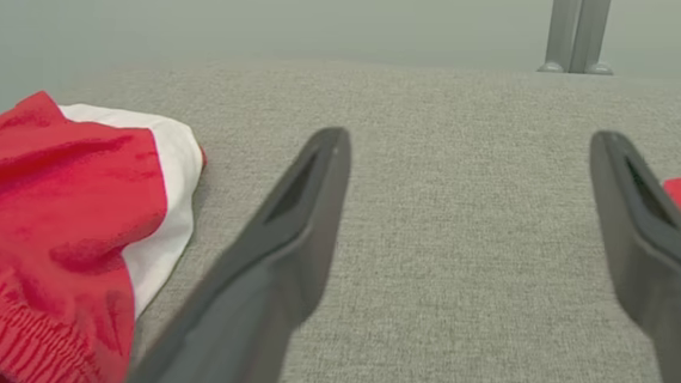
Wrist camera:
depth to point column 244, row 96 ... 0.424 m
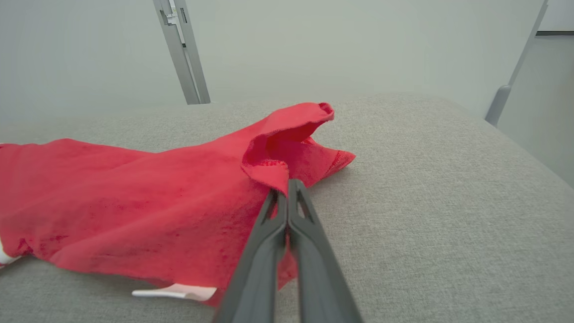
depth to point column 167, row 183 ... 0.197 m
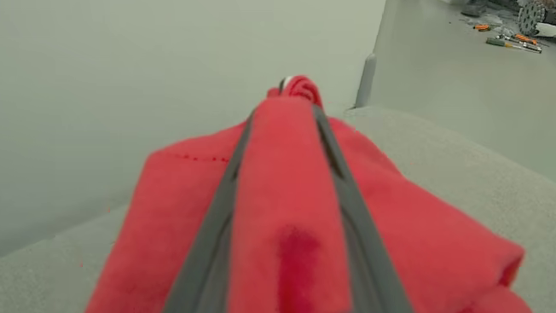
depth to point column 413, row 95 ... 1.770 m
